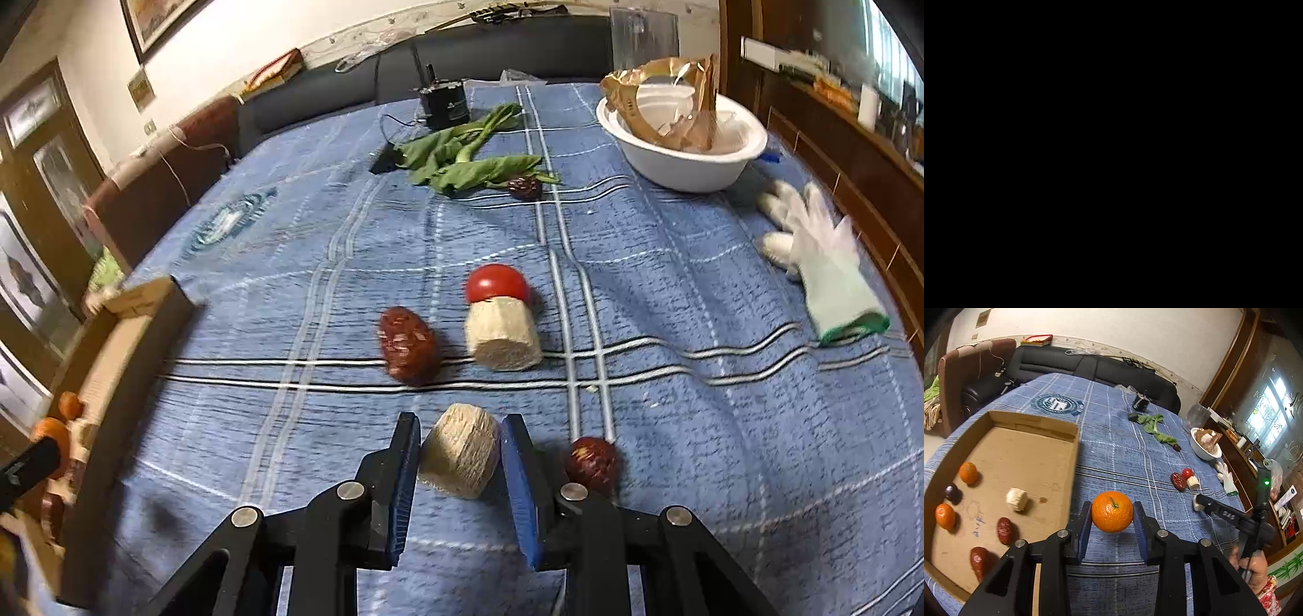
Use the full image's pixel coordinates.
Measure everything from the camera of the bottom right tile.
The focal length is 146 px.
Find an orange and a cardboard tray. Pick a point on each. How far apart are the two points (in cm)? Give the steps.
Orange: at (1112, 511), depth ≈ 10.4 cm
Cardboard tray: at (1035, 422), depth ≈ 23.8 cm
Difference across the image ≈ 18.7 cm
Depth difference = 23.8 - 10.4 = 13.4 cm
Distance = √(difference across the image² + depth difference²) = √(18.7² + 13.4²) = 23.0 cm
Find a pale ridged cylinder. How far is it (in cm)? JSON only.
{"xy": [1016, 499], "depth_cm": 13.7}
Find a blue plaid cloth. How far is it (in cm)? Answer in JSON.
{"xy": [1118, 440], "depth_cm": 33.6}
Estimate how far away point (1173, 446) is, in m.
0.42
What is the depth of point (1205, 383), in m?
1.25
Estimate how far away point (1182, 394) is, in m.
1.38
